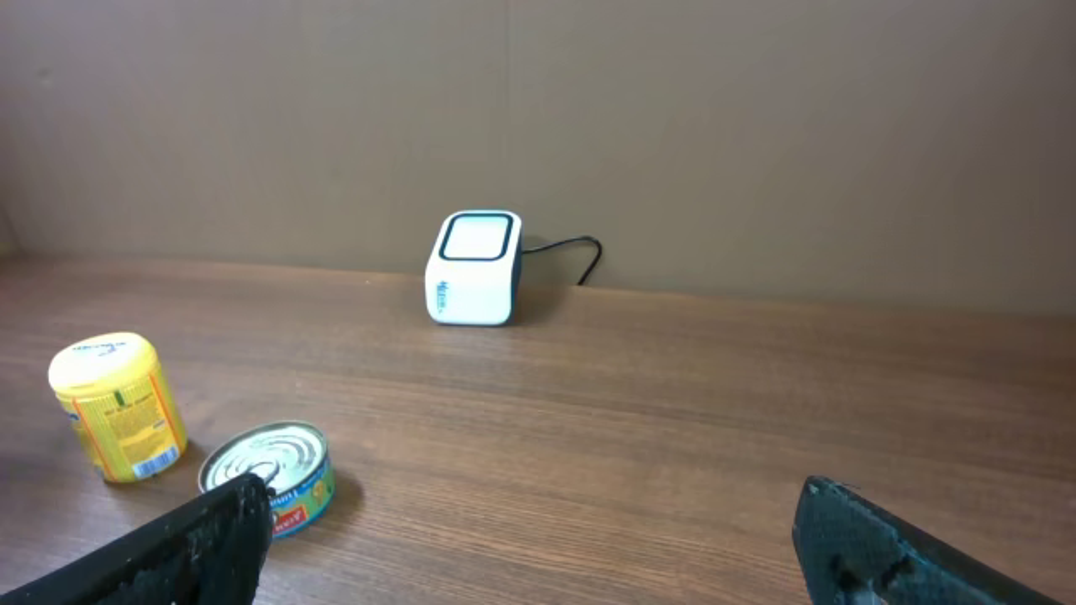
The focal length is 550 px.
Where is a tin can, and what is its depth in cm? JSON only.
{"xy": [278, 452], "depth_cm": 34.0}
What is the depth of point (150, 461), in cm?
36.5
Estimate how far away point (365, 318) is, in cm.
58.6
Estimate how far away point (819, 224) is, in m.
0.569
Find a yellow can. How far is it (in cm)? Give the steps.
Pixel: (106, 372)
Edges: (91, 339), (146, 476)
Size in the image = √((146 − 91)² + (476 − 339)²) = 148 px
True size ≈ 9.8 cm
Depth = focal length × true size ÷ size in the image = 550 × 9.8 ÷ 148 = 36.4 cm
